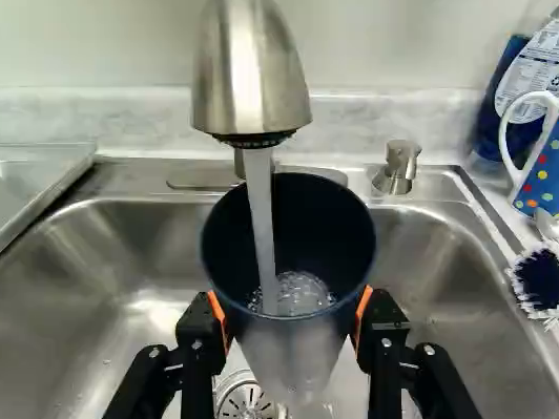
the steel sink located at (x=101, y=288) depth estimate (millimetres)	400
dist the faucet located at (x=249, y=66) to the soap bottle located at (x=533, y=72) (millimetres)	370
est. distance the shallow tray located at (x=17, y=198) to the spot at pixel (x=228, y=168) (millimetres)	292
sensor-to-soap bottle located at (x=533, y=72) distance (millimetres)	286
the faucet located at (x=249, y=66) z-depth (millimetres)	99
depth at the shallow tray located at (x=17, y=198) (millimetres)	358
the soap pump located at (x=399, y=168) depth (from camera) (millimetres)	329
